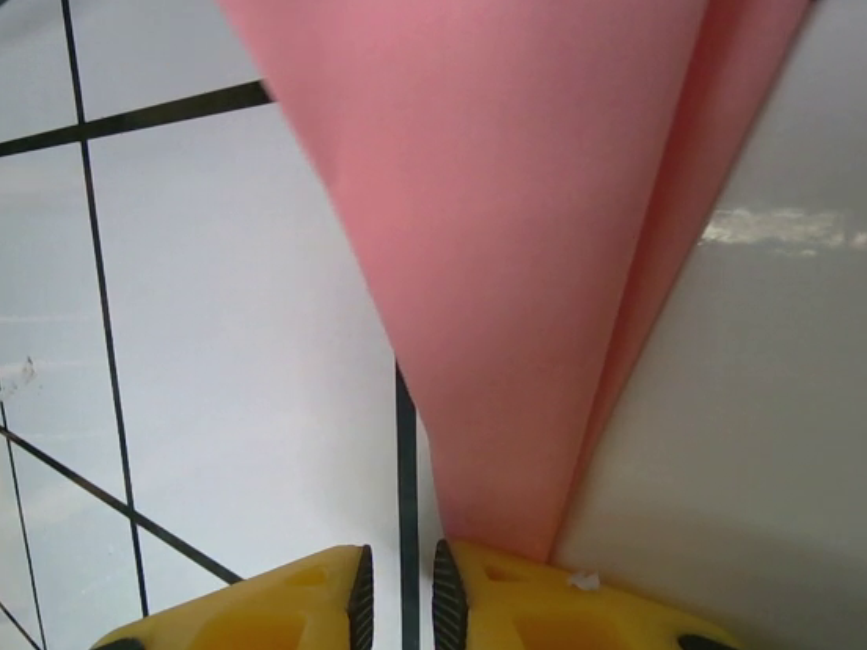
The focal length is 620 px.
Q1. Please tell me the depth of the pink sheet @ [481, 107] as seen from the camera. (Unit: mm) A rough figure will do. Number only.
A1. 70

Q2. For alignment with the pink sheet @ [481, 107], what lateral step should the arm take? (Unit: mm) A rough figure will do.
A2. 8 right

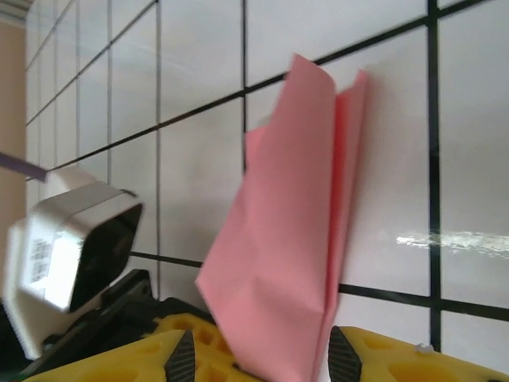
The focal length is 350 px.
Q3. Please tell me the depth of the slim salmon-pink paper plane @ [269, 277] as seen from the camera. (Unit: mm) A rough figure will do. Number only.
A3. 140

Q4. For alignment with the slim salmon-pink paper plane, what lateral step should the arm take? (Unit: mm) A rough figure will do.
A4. 4 right

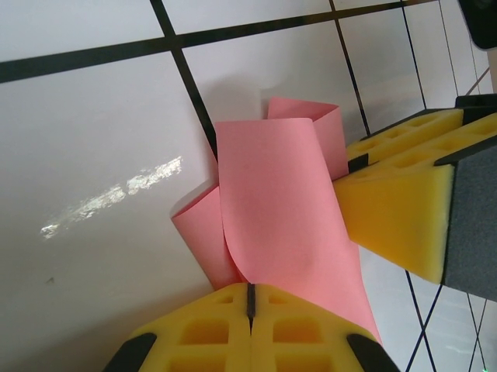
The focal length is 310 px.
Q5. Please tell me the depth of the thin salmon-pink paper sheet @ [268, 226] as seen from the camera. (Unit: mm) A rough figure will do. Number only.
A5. 97

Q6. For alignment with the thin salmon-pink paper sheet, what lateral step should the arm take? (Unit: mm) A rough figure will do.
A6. 5 right

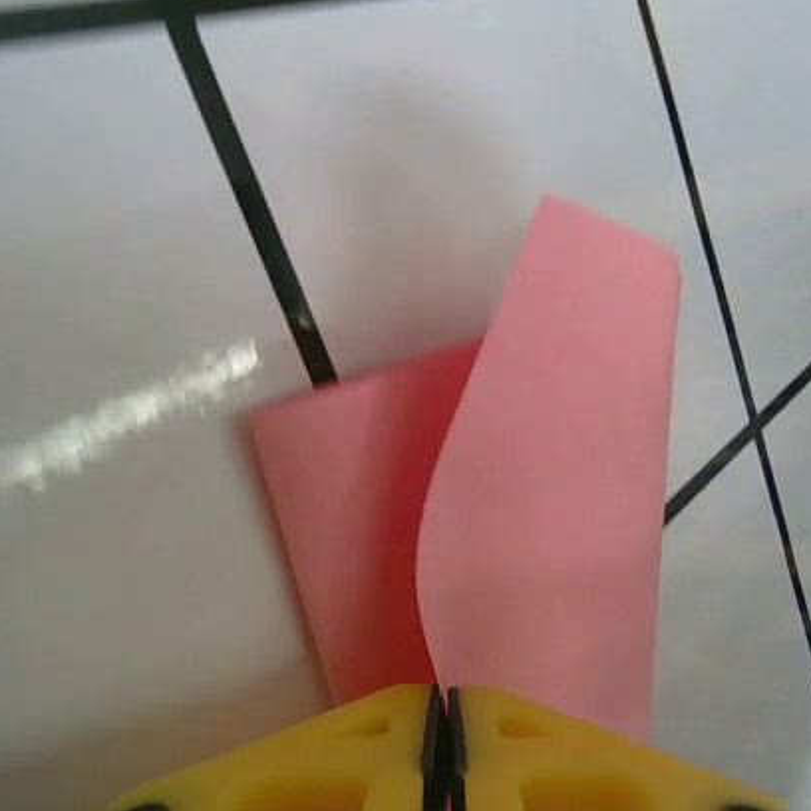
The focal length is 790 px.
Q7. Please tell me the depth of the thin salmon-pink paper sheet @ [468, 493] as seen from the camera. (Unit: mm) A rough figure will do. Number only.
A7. 100

